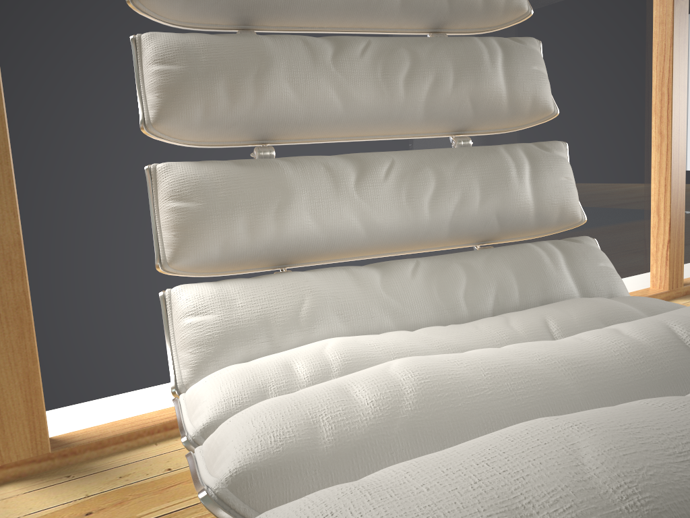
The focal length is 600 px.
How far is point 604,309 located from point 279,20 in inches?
20.8

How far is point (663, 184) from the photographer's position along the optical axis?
6.21 feet

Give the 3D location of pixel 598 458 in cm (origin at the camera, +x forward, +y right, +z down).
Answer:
(22, 9, 8)

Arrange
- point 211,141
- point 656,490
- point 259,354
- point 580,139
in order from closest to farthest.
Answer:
point 656,490 < point 259,354 < point 211,141 < point 580,139

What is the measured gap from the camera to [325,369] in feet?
1.64

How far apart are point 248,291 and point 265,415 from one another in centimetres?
27

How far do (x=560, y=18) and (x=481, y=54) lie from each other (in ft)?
3.22

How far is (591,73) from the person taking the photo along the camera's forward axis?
1682 millimetres

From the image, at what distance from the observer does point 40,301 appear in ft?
3.41

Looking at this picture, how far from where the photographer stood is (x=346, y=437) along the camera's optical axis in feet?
1.09

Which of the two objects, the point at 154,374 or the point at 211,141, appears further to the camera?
the point at 154,374

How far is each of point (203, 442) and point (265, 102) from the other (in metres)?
0.39

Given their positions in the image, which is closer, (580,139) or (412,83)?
(412,83)

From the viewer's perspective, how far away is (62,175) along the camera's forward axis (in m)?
1.04

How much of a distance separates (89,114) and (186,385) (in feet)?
2.22

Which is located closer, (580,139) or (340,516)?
(340,516)

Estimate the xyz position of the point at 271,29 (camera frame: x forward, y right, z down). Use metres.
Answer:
(0.79, -0.10, -0.28)

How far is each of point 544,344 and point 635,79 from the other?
1627 mm

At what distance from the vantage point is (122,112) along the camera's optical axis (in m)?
1.08

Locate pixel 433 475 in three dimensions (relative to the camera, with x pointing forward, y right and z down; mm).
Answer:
(230, 34, 90)

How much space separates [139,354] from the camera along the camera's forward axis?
1.13m

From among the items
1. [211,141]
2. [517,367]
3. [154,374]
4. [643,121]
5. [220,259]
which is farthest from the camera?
[643,121]

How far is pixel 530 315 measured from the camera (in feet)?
1.96
